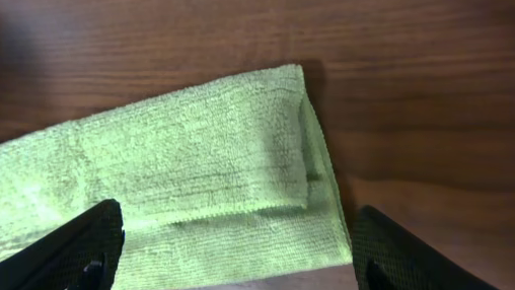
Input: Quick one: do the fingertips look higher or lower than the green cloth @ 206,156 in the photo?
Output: In the photo, the fingertips appear lower than the green cloth @ 206,156.
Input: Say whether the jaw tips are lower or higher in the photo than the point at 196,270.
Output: In the photo, the jaw tips appear higher than the point at 196,270.
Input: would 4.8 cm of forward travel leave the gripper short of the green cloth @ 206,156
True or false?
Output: true
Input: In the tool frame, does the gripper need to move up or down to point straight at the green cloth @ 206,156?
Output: It's down in the gripper's frame.
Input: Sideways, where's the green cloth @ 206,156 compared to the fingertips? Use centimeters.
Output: About 1.8 cm to the left, I think.
